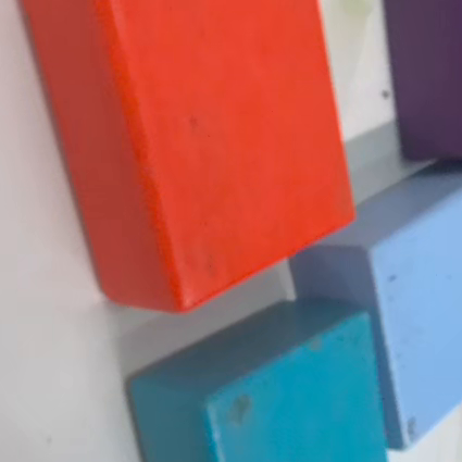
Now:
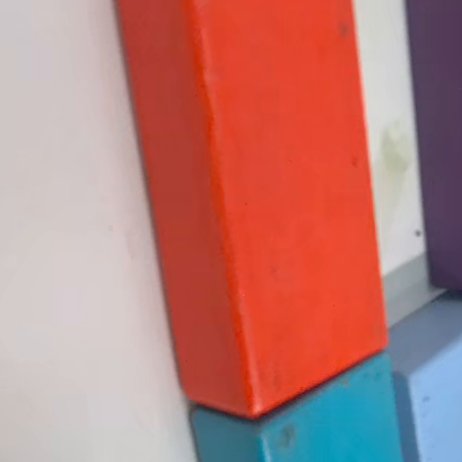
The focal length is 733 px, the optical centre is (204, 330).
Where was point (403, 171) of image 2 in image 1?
[363, 13]
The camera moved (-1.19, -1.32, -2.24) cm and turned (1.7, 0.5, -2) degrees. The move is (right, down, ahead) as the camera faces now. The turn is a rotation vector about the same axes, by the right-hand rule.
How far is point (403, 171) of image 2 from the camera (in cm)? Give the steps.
In image 1: (363, 13)
Lens distortion: small, but non-square pixels can throw off triangulation
Depth ≈ 13.3 cm
